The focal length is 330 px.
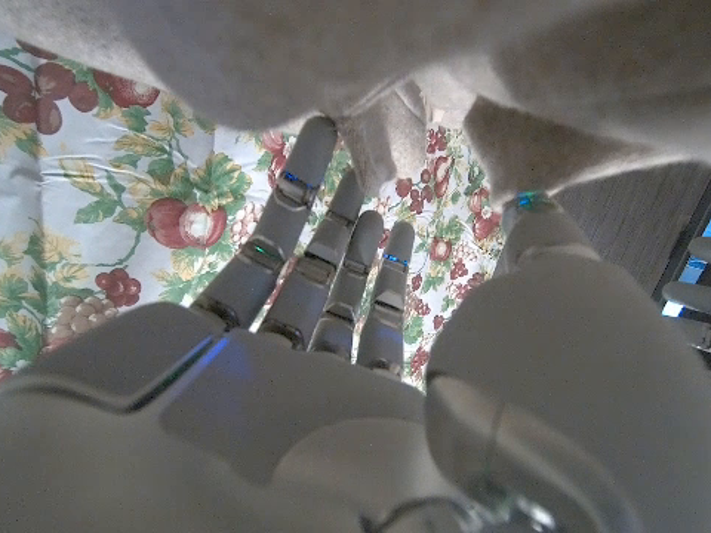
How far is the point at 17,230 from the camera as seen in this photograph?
38.5cm

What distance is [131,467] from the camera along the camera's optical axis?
5.2cm

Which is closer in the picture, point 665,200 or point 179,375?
point 179,375

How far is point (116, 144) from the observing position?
40.1cm

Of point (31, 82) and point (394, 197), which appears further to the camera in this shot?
point (394, 197)

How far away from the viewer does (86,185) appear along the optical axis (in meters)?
0.40

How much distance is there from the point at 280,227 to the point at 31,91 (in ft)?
1.32

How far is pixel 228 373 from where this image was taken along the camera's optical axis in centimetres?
6.5

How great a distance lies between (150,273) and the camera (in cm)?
43.5

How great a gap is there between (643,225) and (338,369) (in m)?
2.26

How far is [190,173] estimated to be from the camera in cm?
42.7

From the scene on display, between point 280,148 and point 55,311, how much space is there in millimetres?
325

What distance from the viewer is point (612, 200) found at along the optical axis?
1.67m

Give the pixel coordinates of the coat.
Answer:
[384, 126]

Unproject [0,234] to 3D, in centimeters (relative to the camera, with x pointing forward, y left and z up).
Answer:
(38.1, 36.6, 3.0)

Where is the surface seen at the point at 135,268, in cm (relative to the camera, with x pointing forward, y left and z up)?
(43.0, 26.5, -0.4)

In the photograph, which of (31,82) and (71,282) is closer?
(31,82)

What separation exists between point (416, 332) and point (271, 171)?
20.80 inches
